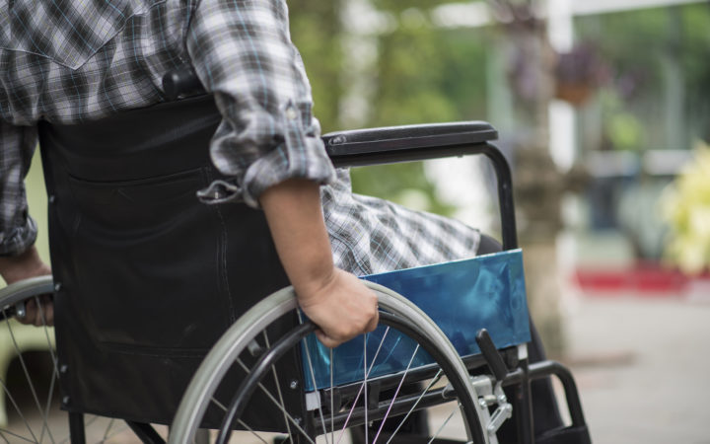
**Camera-to-black padded armrest at (405, 141) range? Give it in metres. Reply in plain English.**
I'd say 1.77 meters.

**How far does the camera sit from the blue wheel guard panel? Give it in metres. Reply in plain English.**
Approximately 1.84 meters.

**How far is the black padded armrest at (405, 141) from point (170, 316)? Give it in metres. Reply in plain English.**
~0.39 meters

